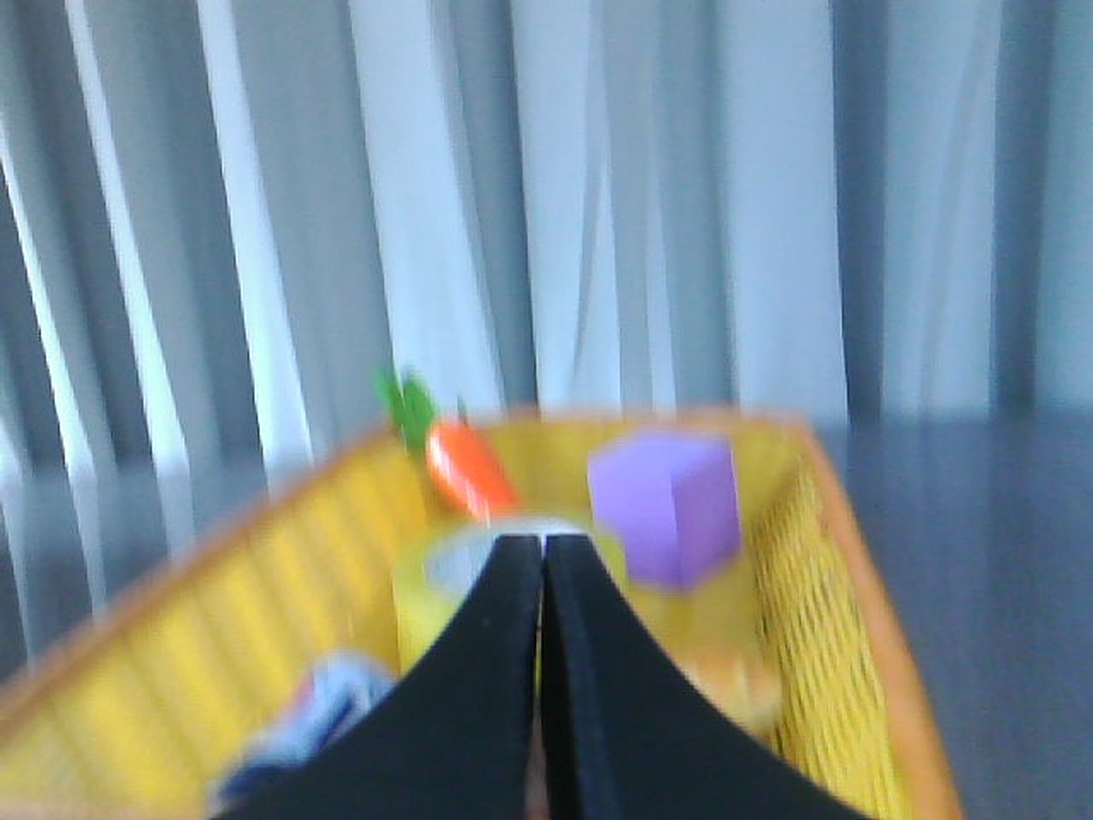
Q1. would the carrot seen at (x=465, y=468) be more than 8 cm across
True or false?
A1. False

Q2. When you look at this photo, can you tell me which of the two, the purple cube seen at (x=661, y=487) or the carrot seen at (x=465, y=468), is positioned farther away from the camera that took it?
A2. The carrot, by depth.

